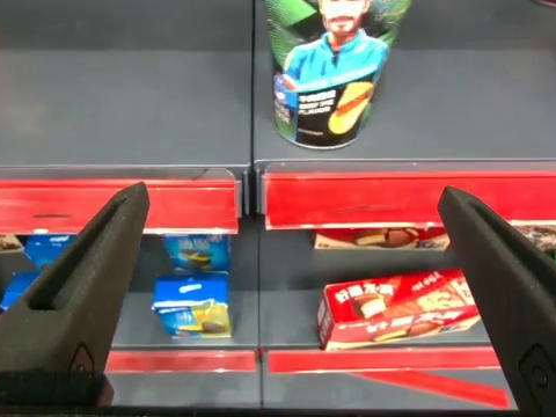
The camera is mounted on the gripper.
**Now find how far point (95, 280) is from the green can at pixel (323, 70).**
Best guess: 17.2 cm.

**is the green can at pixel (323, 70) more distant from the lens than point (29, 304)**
yes

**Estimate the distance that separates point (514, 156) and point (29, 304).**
Roughly 27.9 cm.

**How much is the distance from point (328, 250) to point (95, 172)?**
48.4 cm or so.

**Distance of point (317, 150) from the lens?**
Around 25.6 cm.

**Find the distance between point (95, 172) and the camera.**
It's 24.8 cm away.

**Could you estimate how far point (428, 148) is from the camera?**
Somewhere near 25.7 cm.

